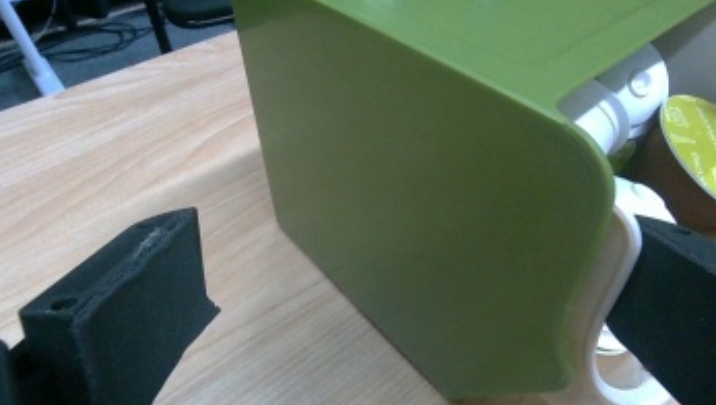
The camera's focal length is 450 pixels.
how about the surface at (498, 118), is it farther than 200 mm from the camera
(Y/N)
N
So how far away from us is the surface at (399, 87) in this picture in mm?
106
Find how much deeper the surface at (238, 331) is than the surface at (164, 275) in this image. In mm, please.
112
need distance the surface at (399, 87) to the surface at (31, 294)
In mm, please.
200
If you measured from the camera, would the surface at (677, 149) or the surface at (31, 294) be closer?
surface at (677, 149)
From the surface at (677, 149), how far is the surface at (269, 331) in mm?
166
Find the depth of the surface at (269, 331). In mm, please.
190
